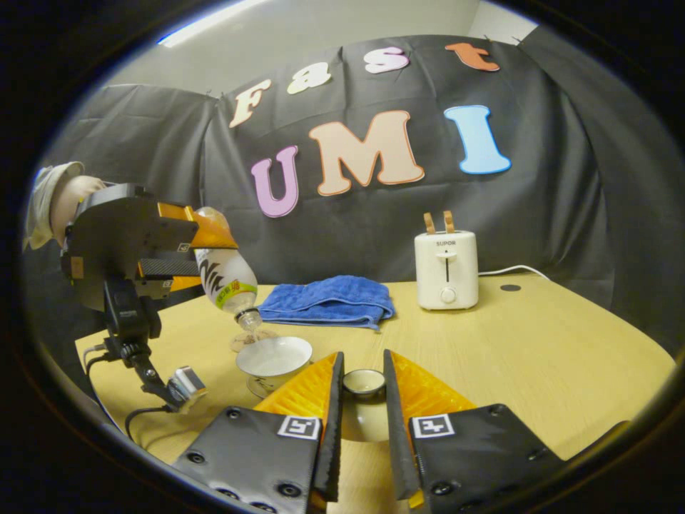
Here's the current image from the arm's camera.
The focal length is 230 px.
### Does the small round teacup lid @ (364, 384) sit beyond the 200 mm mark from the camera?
no

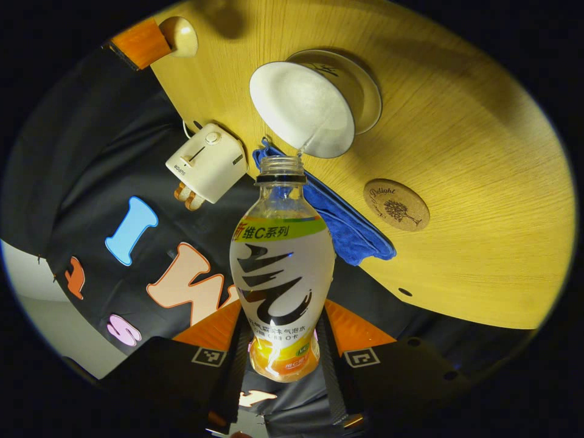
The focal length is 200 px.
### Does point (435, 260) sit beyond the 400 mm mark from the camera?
no

